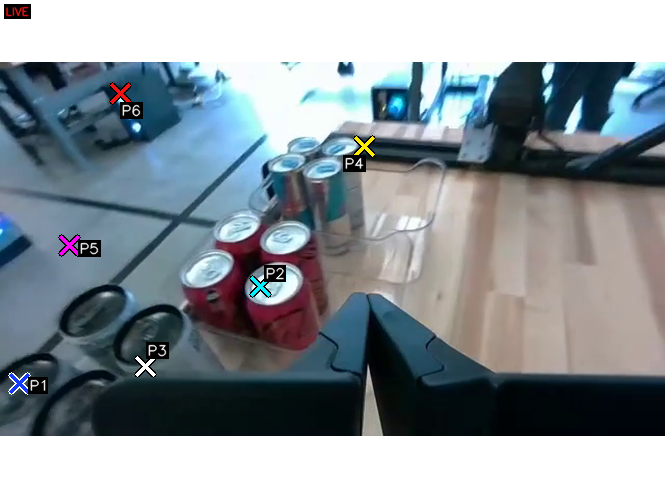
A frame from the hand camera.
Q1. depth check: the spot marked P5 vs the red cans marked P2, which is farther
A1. The spot marked P5

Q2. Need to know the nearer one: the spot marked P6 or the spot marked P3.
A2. The spot marked P3

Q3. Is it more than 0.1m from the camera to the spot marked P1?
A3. Yes

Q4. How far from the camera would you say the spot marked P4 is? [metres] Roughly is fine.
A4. 0.75m

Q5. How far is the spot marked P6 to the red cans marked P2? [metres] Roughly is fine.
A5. 3.34m

